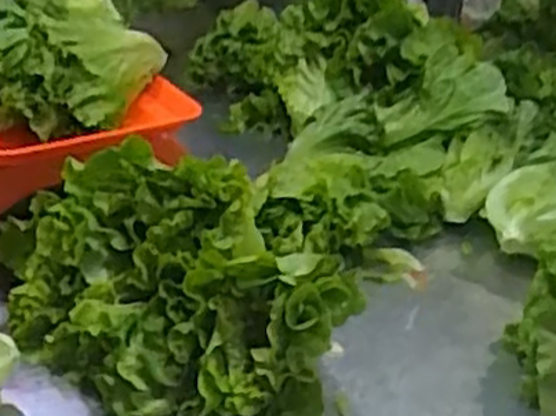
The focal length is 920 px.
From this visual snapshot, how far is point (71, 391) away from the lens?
68.3 centimetres

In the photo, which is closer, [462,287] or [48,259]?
[48,259]

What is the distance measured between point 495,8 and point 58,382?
1440 mm

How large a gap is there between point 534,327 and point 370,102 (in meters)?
0.38

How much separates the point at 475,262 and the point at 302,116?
10.27 inches

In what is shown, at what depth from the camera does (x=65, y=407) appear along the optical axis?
674 mm

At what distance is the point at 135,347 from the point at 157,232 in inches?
3.20

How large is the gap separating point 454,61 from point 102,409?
55.4cm

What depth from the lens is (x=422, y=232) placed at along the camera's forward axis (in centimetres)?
90.5

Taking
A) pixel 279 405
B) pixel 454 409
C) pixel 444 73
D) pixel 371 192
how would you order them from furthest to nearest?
pixel 444 73
pixel 371 192
pixel 454 409
pixel 279 405

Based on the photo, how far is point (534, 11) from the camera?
6.315 ft

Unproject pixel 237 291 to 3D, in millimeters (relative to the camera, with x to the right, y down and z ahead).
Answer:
(-26, 55, 605)

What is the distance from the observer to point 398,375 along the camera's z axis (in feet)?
2.38

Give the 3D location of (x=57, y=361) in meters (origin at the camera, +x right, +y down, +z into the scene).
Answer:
(-0.166, 0.116, 0.696)

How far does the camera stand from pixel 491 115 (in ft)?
3.13

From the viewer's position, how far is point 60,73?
2.421 ft

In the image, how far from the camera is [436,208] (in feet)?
2.98

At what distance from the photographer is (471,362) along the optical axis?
73.4 centimetres

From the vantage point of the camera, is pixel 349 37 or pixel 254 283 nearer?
pixel 254 283

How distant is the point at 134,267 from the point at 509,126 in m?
0.49

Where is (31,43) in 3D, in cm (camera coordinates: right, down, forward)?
(-19.6, -13.1, 74.1)

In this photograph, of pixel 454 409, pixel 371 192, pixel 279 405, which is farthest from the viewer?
pixel 371 192

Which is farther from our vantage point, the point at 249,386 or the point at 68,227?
the point at 68,227
